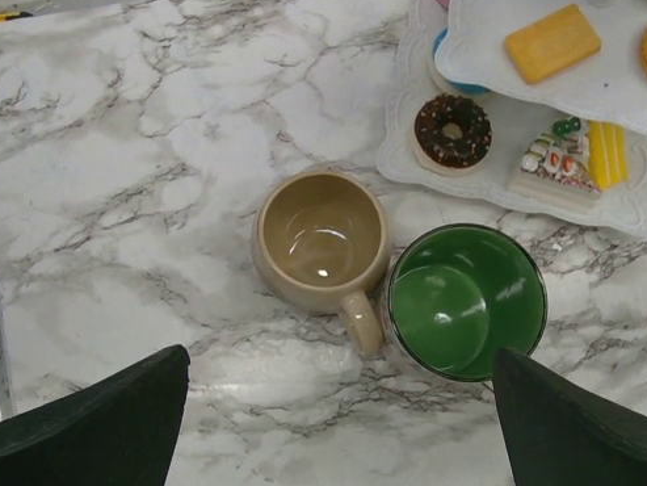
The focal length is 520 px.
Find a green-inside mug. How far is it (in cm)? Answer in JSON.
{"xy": [465, 297], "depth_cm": 42.2}
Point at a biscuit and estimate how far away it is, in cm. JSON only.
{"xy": [563, 38], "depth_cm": 32.7}
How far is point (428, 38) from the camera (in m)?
0.456
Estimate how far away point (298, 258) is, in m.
0.413
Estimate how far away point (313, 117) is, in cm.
45.2
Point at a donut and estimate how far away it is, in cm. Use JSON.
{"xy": [453, 130], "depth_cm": 43.5}
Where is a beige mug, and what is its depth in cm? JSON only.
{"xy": [322, 234], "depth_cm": 41.6}
